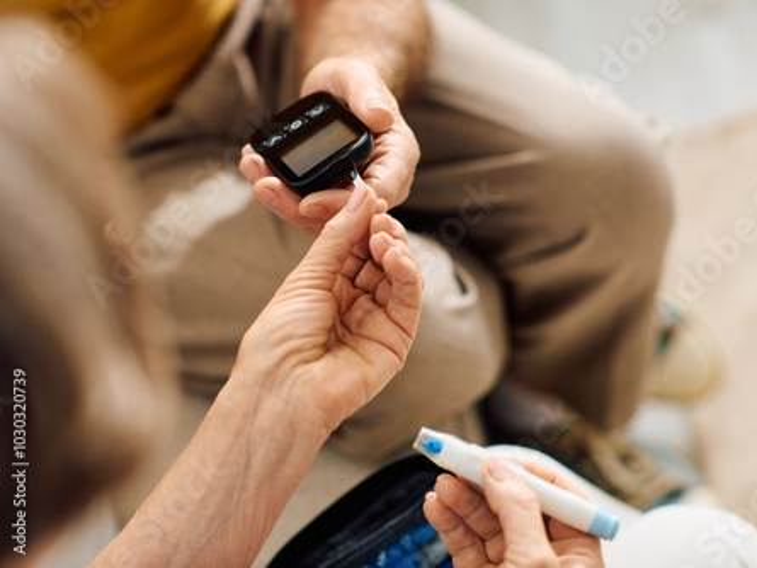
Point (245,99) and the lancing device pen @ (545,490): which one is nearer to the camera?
Looks like the lancing device pen @ (545,490).
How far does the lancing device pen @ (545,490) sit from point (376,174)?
Somewhere around 177 millimeters.
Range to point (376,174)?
I'd say 507 millimeters.
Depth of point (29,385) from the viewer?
About 445 millimeters.
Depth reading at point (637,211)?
659 millimeters from the camera.
